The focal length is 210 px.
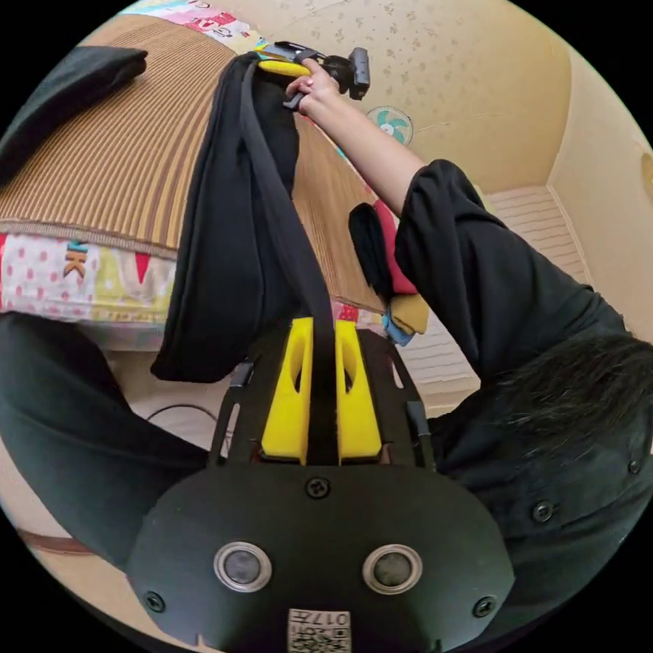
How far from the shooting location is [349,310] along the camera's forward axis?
594 mm

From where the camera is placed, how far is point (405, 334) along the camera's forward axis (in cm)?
90.3

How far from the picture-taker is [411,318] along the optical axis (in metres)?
0.830

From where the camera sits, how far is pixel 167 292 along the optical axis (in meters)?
0.193

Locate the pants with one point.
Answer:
(228, 258)

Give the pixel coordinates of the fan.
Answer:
(393, 125)
